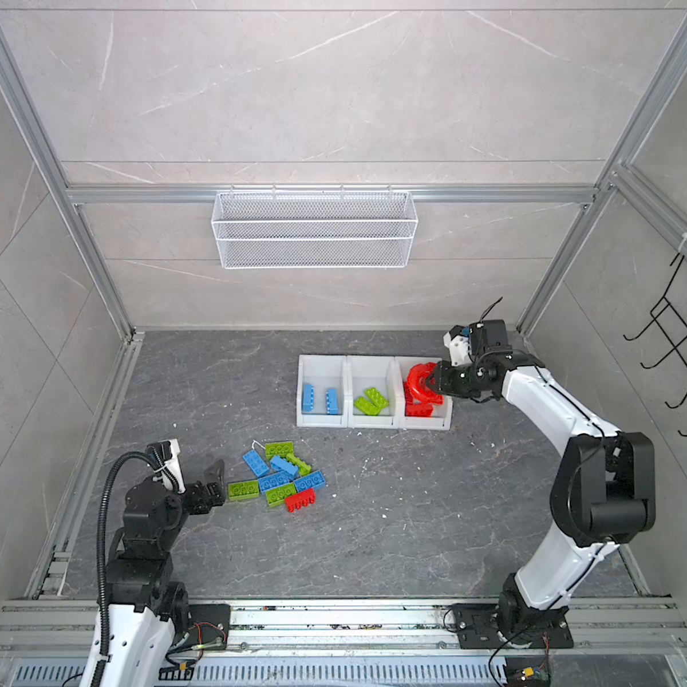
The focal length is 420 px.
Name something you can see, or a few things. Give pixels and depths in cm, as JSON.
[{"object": "blue lego brick right upright", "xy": [308, 390], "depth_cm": 105.1}, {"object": "blue lego brick right low", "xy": [332, 402], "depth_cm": 103.1}]
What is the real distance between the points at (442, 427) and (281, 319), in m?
0.56
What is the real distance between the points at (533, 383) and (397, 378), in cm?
41.3
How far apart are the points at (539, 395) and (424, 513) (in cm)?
40.7
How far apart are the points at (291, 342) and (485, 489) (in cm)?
62.6
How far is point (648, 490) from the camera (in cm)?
49.1
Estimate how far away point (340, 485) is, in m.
0.93
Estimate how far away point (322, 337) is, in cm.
122.3
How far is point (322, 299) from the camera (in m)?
1.18
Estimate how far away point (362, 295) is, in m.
1.18
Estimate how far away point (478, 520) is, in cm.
87.9
